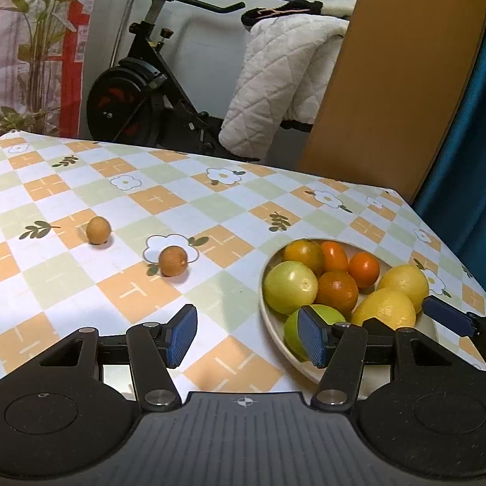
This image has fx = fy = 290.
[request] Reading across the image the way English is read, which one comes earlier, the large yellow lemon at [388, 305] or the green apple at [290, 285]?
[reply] the green apple
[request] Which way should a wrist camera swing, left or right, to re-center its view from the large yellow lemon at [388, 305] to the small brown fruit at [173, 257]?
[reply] left
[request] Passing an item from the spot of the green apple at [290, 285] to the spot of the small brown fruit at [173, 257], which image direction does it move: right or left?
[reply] left
